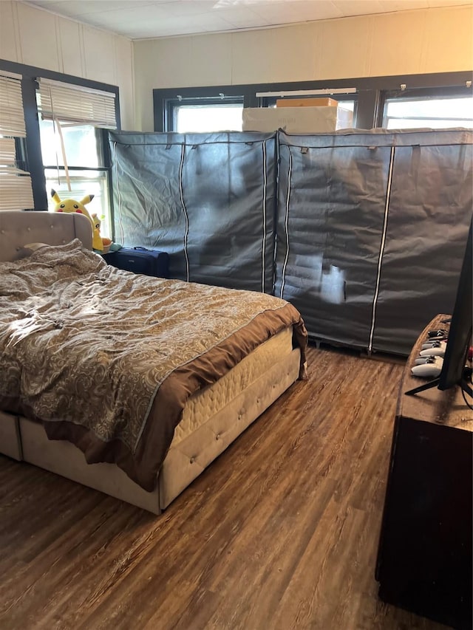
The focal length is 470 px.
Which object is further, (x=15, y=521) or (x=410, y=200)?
(x=410, y=200)

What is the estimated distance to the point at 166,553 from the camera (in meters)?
1.84

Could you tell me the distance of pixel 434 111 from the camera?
3809mm

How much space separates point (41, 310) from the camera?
2.76 meters

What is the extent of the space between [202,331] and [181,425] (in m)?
0.55

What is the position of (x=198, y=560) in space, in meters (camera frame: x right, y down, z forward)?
(-0.15, 0.96, 1.81)

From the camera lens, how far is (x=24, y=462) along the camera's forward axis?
2381mm

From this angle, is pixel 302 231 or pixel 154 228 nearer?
pixel 302 231

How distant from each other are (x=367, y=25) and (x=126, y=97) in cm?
241

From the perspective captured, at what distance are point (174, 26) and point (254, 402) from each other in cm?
347

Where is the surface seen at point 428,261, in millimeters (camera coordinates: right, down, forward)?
(1423, -395, 3453)

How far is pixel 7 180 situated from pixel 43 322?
5.87 ft

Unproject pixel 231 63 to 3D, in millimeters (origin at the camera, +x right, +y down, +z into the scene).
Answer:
(-45, -2357, 4352)

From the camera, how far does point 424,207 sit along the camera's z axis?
339cm

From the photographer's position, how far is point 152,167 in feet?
14.5

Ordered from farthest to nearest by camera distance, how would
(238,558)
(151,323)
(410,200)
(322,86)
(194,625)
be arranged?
(322,86) > (410,200) > (151,323) > (238,558) > (194,625)

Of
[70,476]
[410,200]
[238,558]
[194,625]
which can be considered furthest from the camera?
[410,200]

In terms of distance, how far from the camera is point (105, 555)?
1.82m

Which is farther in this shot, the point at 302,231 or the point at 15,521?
the point at 302,231

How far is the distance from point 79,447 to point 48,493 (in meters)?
0.30

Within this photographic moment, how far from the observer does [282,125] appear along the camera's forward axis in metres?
3.85

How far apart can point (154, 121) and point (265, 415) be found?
3452 millimetres

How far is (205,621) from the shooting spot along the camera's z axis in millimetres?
1561
